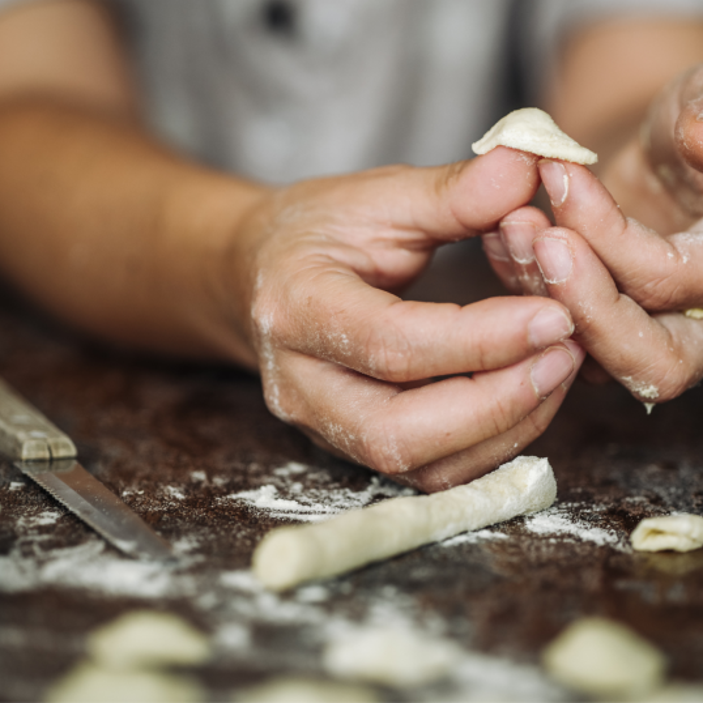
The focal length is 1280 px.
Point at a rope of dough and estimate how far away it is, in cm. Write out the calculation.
Pixel: (401, 524)
Edge pixels: (255, 569), (553, 477)
Apparent size = √((553 − 255)² + (569 − 477)²) = 312 px
Actual size ≈ 10.2 cm
Depth = focal length × actual size ÷ apparent size = 1280 × 10.2 ÷ 312 = 41.8 cm
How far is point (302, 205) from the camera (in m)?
0.48
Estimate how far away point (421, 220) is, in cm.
46.0
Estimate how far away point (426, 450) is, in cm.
44.0
